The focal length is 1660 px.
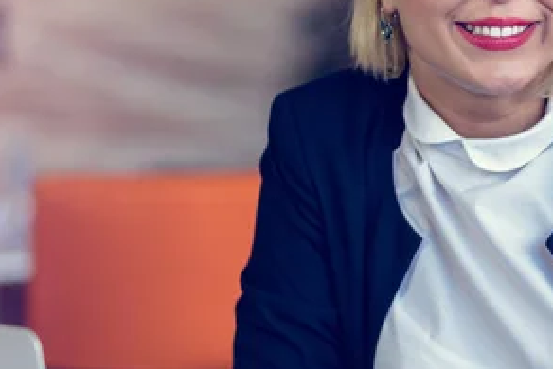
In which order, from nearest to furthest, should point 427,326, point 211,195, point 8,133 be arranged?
point 427,326
point 211,195
point 8,133

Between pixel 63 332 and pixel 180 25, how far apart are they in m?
4.01

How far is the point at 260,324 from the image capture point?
1647 millimetres

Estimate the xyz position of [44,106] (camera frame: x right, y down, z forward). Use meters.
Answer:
(-0.82, -0.28, 5.89)

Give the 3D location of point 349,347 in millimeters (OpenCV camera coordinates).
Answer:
(73, 164, 1671)

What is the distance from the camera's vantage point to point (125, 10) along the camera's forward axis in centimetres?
607

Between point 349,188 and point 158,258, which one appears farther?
point 158,258

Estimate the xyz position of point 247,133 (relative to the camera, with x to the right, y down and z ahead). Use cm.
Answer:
(-12, -20, 650)

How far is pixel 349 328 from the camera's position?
1.67 m

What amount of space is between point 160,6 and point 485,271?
4.64 m

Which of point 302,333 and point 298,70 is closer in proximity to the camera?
point 302,333

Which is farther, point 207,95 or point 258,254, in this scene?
point 207,95

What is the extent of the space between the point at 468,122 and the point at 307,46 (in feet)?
16.1

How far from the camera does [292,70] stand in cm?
657

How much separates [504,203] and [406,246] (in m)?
0.11

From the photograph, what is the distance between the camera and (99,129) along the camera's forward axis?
605 centimetres

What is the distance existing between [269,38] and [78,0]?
0.88 m

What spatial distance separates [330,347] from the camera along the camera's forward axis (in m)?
1.66

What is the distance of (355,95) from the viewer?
5.82 ft

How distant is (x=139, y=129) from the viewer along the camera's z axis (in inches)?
243

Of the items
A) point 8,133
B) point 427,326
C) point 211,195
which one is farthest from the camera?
point 8,133

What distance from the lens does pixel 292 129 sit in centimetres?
175

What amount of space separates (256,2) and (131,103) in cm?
69
